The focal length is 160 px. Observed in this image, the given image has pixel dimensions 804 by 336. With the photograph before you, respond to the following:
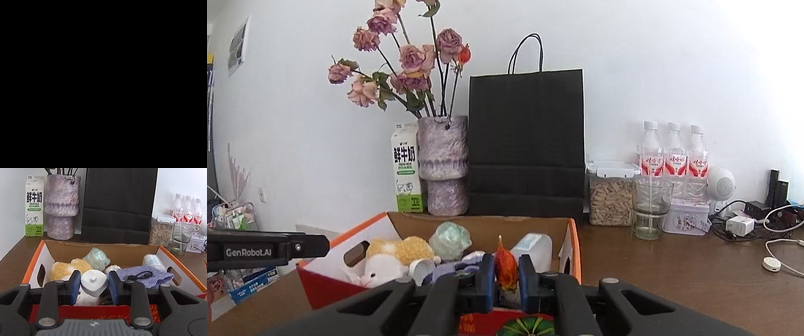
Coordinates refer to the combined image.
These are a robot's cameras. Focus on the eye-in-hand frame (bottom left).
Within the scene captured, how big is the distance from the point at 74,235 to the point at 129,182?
29.9 centimetres

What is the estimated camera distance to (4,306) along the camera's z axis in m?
0.07

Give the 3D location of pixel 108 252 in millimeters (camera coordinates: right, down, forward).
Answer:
(14, 2, 438)

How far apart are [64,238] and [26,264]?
21.6 centimetres

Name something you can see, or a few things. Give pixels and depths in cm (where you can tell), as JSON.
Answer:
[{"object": "yellow-and-white plush toy", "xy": [61, 269], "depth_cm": 30.9}, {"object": "orange-edged cardboard box", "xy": [179, 261]}, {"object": "pale green crumpled wrapper", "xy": [97, 258], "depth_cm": 38.3}, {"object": "purple knitted cloth", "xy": [160, 277], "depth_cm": 28.0}]

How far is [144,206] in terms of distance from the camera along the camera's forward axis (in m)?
0.56

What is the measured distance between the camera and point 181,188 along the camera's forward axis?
0.65m

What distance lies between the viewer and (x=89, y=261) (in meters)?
0.38

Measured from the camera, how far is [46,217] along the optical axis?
0.60 metres

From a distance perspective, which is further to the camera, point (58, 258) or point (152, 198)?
point (152, 198)

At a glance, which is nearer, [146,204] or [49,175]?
[49,175]

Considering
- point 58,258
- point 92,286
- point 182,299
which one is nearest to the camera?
point 182,299

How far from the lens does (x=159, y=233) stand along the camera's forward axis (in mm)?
619

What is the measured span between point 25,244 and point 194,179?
78.6cm

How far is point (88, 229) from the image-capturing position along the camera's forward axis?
0.58m

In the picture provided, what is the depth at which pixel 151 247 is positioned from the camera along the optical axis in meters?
0.45

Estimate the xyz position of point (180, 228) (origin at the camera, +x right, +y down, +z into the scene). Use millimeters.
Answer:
(311, -89, 597)

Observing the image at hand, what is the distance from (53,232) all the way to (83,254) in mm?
223
